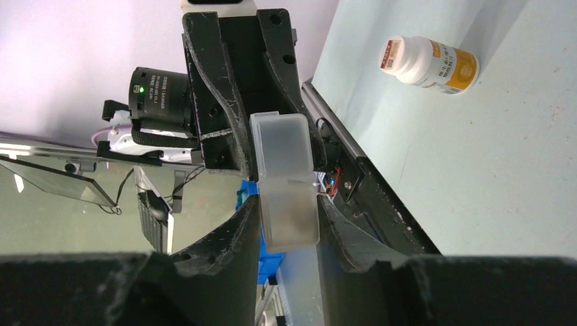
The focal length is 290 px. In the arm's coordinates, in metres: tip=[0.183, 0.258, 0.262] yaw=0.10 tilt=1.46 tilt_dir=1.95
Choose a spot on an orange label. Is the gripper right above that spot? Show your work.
Orange label: pixel (463, 70)
Spot straight below the gripper: (574, 228)
Error right in the image ~ -0.032 m
Error up in the image ~ 0.175 m
Image right, in the arm's axes = (cos(yaw), sin(yaw)) = (cos(0.10), sin(0.10)) = (0.995, 0.100)
Image up, in the arm's axes = (-sin(yaw), cos(yaw)) = (-0.100, 0.995)
Move = error right * image right + error up * image up = -0.032 * (0.995, 0.100) + 0.175 * (-0.100, 0.995) = (-0.049, 0.171) m
Goal = tip + move = (0.183, 0.258) + (-0.049, 0.171) = (0.134, 0.429) m
Length of the move = sqrt((-0.049)**2 + 0.171**2) = 0.178 m
Lined up (within 0.02 m)? 0.178 >= 0.02, so no
